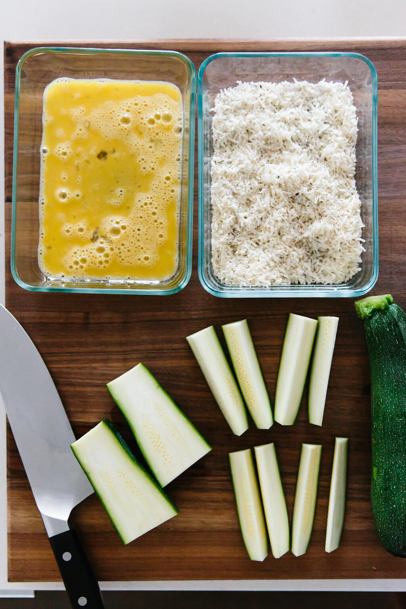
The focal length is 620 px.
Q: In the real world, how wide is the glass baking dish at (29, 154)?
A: 6.1 inches
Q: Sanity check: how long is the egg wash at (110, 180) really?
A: 6.8 inches
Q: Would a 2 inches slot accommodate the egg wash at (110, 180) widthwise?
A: no
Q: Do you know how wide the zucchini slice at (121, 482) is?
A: 1.8 inches
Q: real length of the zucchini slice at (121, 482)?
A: 3.9 inches
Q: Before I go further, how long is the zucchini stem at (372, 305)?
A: 1.3 inches
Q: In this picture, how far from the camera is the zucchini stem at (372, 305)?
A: 20.8 inches
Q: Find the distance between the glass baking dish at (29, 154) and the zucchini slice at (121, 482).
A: 11.6 inches
